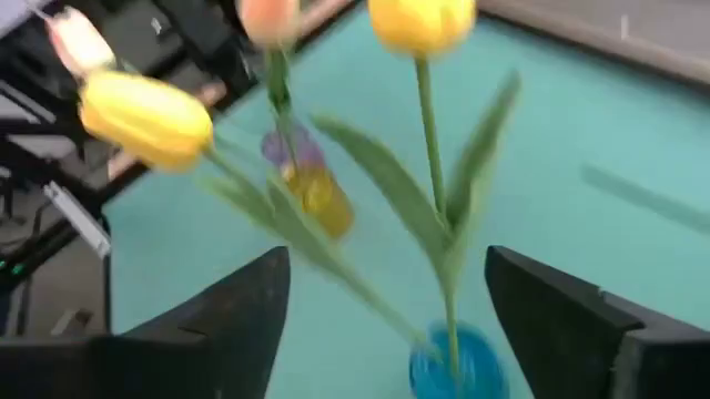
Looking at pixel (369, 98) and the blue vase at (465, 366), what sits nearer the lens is the blue vase at (465, 366).
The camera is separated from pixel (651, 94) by 38.4 centimetres.
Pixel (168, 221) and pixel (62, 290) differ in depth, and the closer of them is pixel (168, 221).
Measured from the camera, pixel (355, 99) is 57.5 centimetres away.
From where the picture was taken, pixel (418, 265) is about 38.6 centimetres away.
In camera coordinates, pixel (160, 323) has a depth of 6.1 centimetres.
